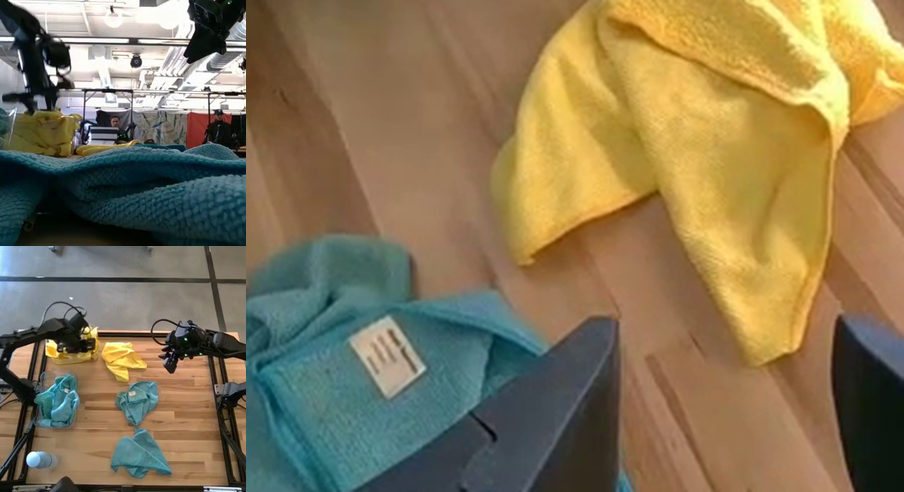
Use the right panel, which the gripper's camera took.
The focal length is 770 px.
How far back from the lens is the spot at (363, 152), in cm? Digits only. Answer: 41.3
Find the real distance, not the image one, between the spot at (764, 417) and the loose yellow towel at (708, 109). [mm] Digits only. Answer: 146
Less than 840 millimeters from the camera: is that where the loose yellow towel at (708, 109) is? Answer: Yes.
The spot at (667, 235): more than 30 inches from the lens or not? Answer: No.
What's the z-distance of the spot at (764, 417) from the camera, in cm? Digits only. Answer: 32.8
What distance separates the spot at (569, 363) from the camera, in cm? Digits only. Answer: 8.8
